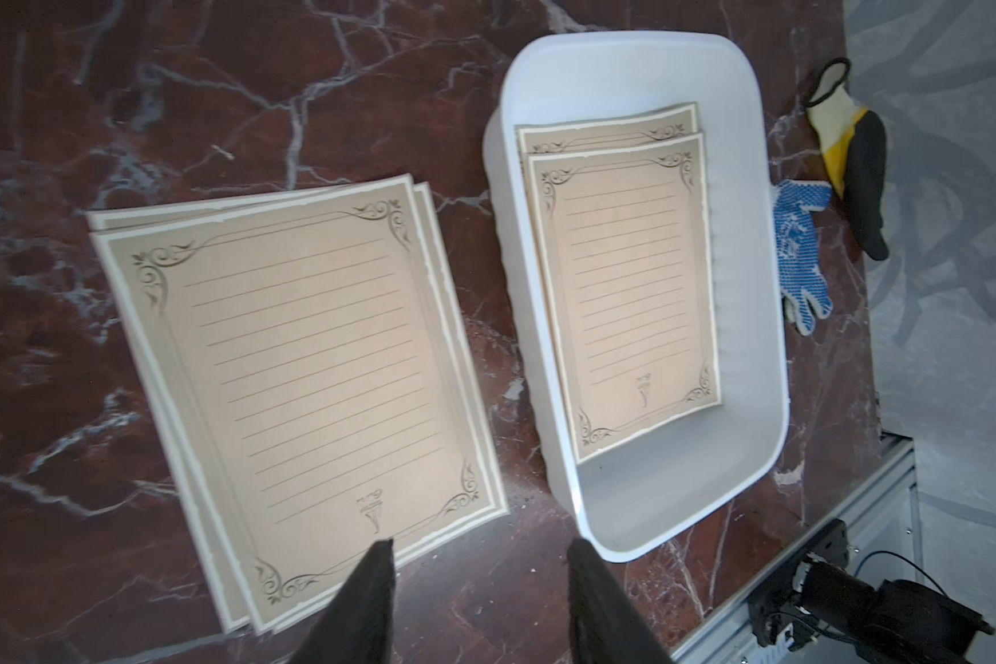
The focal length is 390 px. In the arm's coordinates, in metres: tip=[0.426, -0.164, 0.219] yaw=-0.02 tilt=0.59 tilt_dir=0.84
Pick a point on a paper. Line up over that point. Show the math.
Paper: at (615, 204)
Spot straight below the gripper: (369, 405)
Offset right in the image ≈ 0.219 m
Offset up in the image ≈ 0.159 m
Image right, in the arm's axes = (cos(yaw), sin(yaw)) = (cos(-0.02), sin(-0.02)) = (1.000, -0.020)
Image up, in the arm's axes = (-sin(yaw), cos(yaw)) = (0.020, 1.000)
Move = offset right · image right + offset up · image up = 0.219 · (1.000, -0.020) + 0.159 · (0.020, 1.000) = (0.222, 0.155) m
Target = tip + move = (0.426, -0.164) + (0.222, 0.155) = (0.648, -0.009) m
Distance to move = √(0.222² + 0.155²) = 0.271 m
Lined up before the move (within 0.02 m)? 0.271 ≥ 0.02, so no
